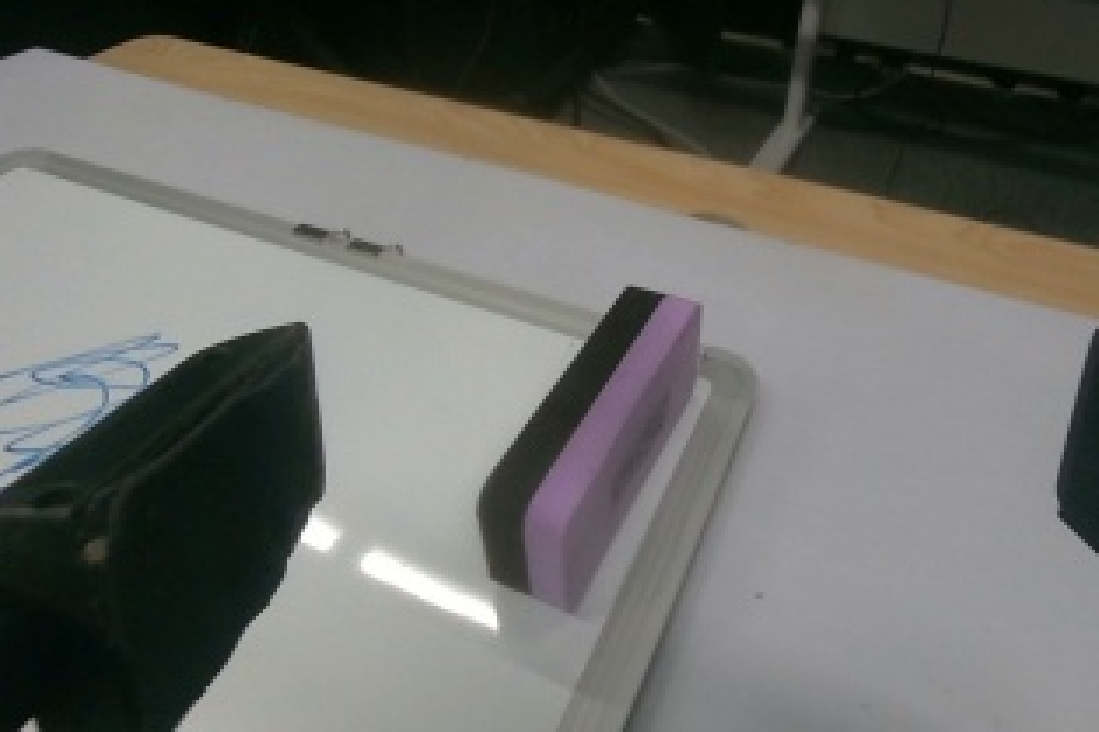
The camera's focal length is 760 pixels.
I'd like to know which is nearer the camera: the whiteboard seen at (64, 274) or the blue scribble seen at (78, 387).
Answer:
blue scribble
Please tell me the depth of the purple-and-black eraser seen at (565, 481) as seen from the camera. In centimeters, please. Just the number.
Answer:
21.3
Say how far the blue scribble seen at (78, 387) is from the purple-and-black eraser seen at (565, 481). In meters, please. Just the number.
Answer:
0.224
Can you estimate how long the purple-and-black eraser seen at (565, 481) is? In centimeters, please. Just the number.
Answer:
11.2
